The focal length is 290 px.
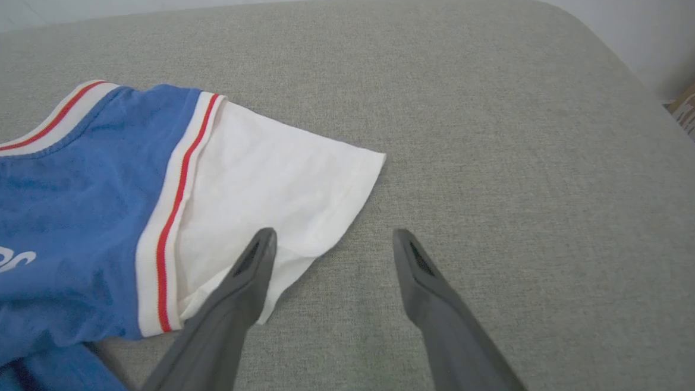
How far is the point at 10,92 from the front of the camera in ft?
0.798

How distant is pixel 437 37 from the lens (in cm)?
28.9

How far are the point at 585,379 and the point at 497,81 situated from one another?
0.717 feet

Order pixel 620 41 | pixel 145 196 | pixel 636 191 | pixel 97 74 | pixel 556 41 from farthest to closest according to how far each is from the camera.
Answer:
pixel 620 41
pixel 556 41
pixel 97 74
pixel 636 191
pixel 145 196

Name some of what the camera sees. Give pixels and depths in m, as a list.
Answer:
- garment (75, 183): 0.182 m

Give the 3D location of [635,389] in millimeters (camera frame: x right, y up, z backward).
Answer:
(145, -98, -142)

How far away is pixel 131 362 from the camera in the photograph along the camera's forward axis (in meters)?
0.143

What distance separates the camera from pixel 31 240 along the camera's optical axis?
16.3 centimetres

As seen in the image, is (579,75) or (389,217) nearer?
(389,217)

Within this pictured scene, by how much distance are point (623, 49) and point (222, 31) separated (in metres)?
0.757

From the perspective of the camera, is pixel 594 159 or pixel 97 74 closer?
pixel 594 159

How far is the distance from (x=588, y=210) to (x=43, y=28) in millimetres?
589

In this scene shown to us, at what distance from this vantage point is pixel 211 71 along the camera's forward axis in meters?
0.251

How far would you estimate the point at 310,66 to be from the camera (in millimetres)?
255

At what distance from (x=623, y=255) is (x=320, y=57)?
263mm

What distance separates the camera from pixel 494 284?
163 mm

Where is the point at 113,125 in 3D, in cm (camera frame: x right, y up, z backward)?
(-16.9, 5.1, -20.2)

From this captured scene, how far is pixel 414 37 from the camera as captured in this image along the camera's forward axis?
0.287 meters
